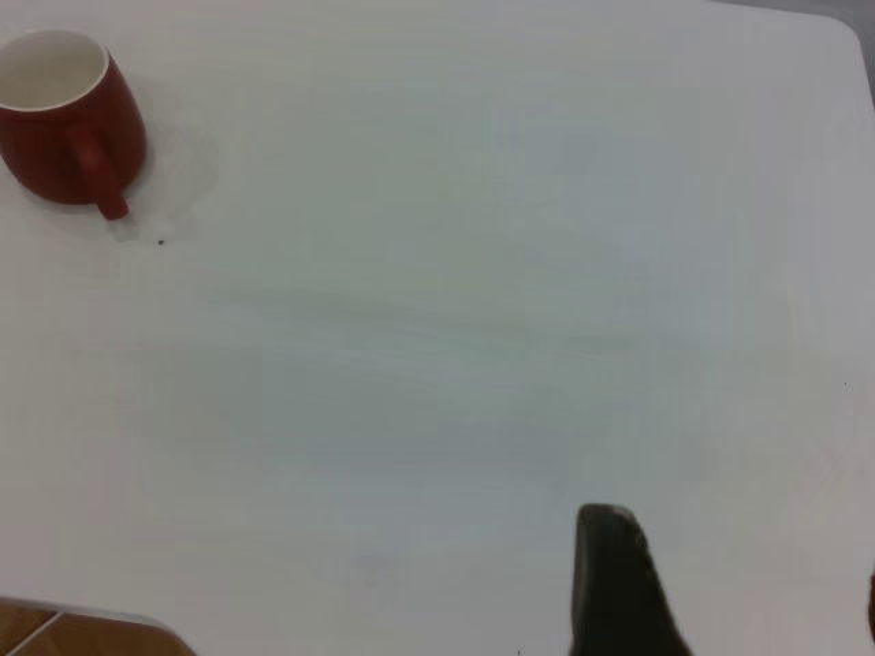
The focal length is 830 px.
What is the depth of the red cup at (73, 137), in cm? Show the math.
Physical span ≈ 10.8 cm
Edges: (73, 32), (73, 202)
Apparent span = 202 − 32 = 170 px
Depth = focal length × physical span ÷ apparent span = 830 × 10.8 ÷ 170 = 52.7 cm
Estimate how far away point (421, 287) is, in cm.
54.4
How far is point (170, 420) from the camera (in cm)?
49.2
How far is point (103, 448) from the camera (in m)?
0.482
